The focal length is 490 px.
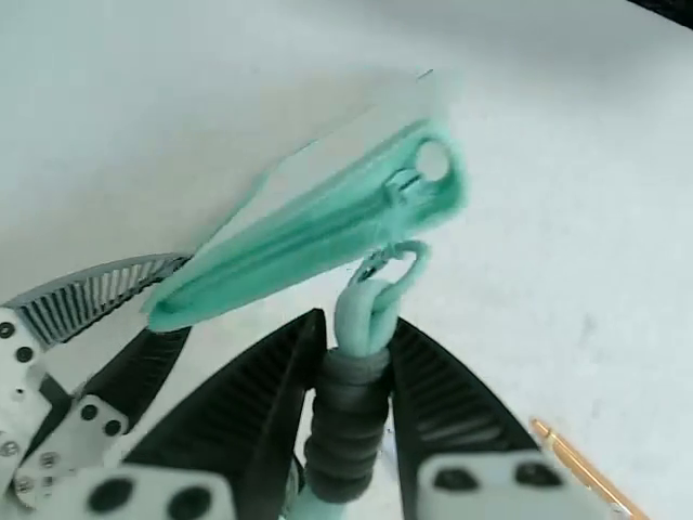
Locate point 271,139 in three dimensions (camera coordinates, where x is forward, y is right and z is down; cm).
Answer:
(36.1, -6.4, -9.0)

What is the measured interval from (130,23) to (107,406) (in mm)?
323

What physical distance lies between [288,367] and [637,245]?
321 millimetres

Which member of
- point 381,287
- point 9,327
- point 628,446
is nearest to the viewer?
point 381,287

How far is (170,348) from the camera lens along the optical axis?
20.2 centimetres

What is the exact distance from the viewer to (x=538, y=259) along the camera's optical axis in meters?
0.344

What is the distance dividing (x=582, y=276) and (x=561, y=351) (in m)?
0.055

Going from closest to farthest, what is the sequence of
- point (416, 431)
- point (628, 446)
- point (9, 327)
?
point (416, 431) < point (9, 327) < point (628, 446)

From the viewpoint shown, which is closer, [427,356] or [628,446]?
[427,356]

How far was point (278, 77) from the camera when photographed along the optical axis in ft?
1.223

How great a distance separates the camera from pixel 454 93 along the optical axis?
1.220 feet

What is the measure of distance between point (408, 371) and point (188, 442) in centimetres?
4.8

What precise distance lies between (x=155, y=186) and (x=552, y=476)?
33.7 cm

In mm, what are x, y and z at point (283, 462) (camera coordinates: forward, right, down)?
(104, -16, 43)

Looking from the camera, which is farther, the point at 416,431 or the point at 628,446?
the point at 628,446

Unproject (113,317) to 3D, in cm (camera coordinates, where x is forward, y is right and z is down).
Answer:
(32.9, -16.5, 3.9)

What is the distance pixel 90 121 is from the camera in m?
0.363

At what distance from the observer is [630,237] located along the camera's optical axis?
0.348 metres

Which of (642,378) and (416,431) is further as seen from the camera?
(642,378)

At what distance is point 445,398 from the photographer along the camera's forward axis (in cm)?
10.0

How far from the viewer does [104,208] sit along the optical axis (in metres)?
0.347

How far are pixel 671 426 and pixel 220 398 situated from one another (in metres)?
0.331

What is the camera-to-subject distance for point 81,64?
1.225 feet
